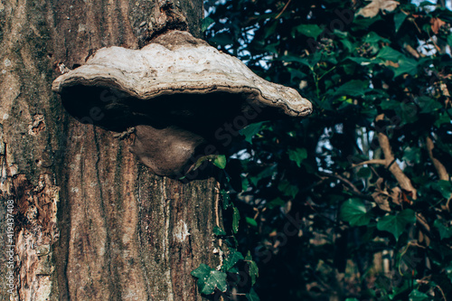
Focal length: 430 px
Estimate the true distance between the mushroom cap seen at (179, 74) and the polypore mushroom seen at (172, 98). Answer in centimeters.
2.6 cm.

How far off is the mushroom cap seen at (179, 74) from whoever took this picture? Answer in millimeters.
446 mm.

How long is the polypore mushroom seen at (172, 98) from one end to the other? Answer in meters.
0.284 m.

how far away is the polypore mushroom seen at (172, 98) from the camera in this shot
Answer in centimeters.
44.7 cm.

